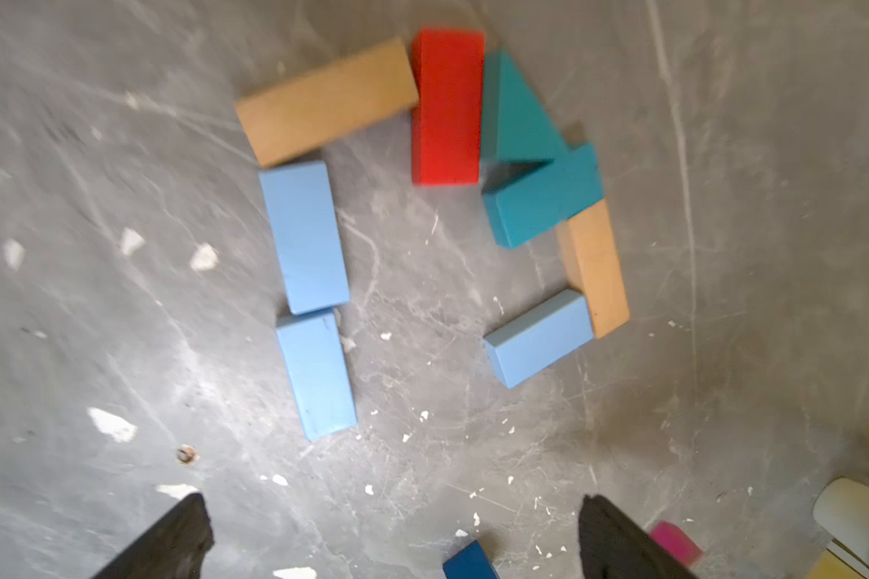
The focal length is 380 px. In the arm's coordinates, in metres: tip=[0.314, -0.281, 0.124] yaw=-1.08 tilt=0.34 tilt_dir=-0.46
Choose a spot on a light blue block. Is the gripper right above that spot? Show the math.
Light blue block: at (296, 184)
Going straight down, the gripper lands at: (329, 360)
Gap right in the picture ≈ -0.011 m
Gap up in the picture ≈ 0.077 m
Picture right, in the arm's axes = (cos(yaw), sin(yaw)) = (cos(-1.08), sin(-1.08)) = (0.471, -0.882)
Picture up, in the arm's axes = (-sin(yaw), cos(yaw)) = (0.882, 0.471)
Move = gap right × picture right + gap up × picture up = -0.011 × (0.471, -0.882) + 0.077 × (0.882, 0.471) = (0.063, 0.046) m
New position = tip + move = (0.314, -0.281) + (0.063, 0.046) = (0.377, -0.235) m
Distance to move = √(0.063² + 0.046²) = 0.078 m
Lined up (within 0.02 m)? 0.078 ≥ 0.02, so no
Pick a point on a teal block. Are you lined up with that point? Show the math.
Teal block: at (548, 196)
Going straight down, the gripper lands at: (329, 360)
Gap right in the picture ≈ 0.115 m
Gap up in the picture ≈ 0.072 m
Picture right, in the arm's axes = (cos(yaw), sin(yaw)) = (cos(-1.08), sin(-1.08)) = (0.471, -0.882)
Picture up, in the arm's axes = (-sin(yaw), cos(yaw)) = (0.882, 0.471)
Move = gap right × picture right + gap up × picture up = 0.115 × (0.471, -0.882) + 0.072 × (0.882, 0.471) = (0.118, -0.068) m
New position = tip + move = (0.314, -0.281) + (0.118, -0.068) = (0.432, -0.349) m
Distance to move = √(0.118² + (-0.068)²) = 0.136 m
Lined up (within 0.02 m)? 0.136 ≥ 0.02, so no
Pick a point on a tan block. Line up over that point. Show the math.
Tan block: at (296, 116)
Going straight down, the gripper lands at: (329, 360)
Gap right in the picture ≈ -0.010 m
Gap up in the picture ≈ 0.103 m
Picture right, in the arm's axes = (cos(yaw), sin(yaw)) = (cos(-1.08), sin(-1.08)) = (0.471, -0.882)
Picture up, in the arm's axes = (-sin(yaw), cos(yaw)) = (0.882, 0.471)
Move = gap right × picture right + gap up × picture up = -0.010 × (0.471, -0.882) + 0.103 × (0.882, 0.471) = (0.086, 0.057) m
New position = tip + move = (0.314, -0.281) + (0.086, 0.057) = (0.400, -0.224) m
Distance to move = √(0.086² + 0.057²) = 0.103 m
Lined up already (within 0.02 m)? 0.103 ≥ 0.02, so no
